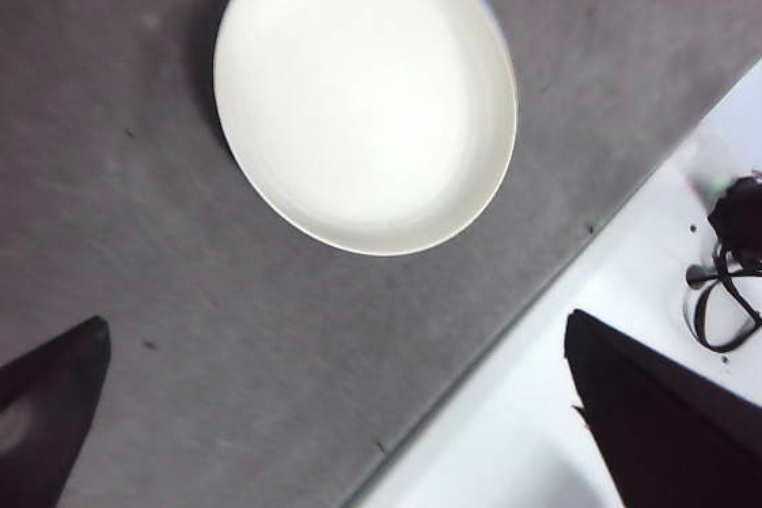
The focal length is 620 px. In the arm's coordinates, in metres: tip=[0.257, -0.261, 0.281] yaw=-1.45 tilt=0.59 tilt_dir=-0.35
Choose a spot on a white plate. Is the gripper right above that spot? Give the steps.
White plate: at (367, 90)
Going straight down, the gripper lands at: (218, 298)
Error right in the picture ~ 0.091 m
Error up in the picture ~ 0.132 m
Picture right, in the arm's axes = (cos(yaw), sin(yaw)) = (cos(-1.45), sin(-1.45)) = (0.121, -0.993)
Picture up, in the arm's axes = (-sin(yaw), cos(yaw)) = (0.993, 0.121)
Move = error right * picture right + error up * picture up = 0.091 * (0.121, -0.993) + 0.132 * (0.993, 0.121) = (0.142, -0.074) m
Target = tip + move = (0.257, -0.261) + (0.142, -0.074) = (0.399, -0.335) m
Distance to move = sqrt(0.142**2 + (-0.074)**2) = 0.160 m
Lined up (within 0.02 m)? 0.160 >= 0.02, so no
